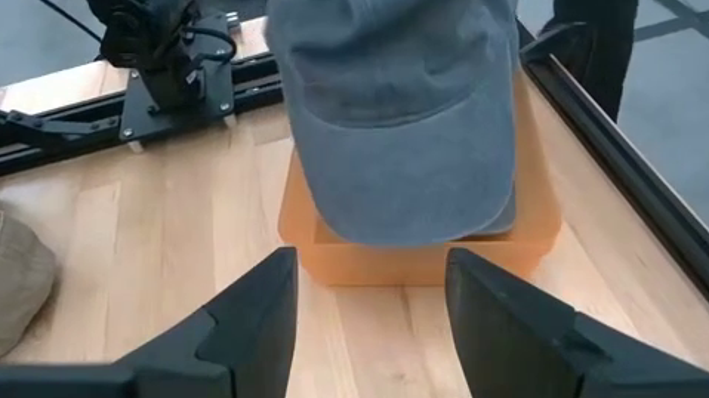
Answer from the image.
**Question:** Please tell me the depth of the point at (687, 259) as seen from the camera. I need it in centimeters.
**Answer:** 35.1 cm from the camera.

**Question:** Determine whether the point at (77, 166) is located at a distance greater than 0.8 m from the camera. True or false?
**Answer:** false

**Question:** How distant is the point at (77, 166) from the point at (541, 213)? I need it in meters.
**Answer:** I get 0.467 m.

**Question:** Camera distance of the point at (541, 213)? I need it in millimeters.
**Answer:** 332 mm from the camera.

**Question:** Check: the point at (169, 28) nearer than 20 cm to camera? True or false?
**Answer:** false

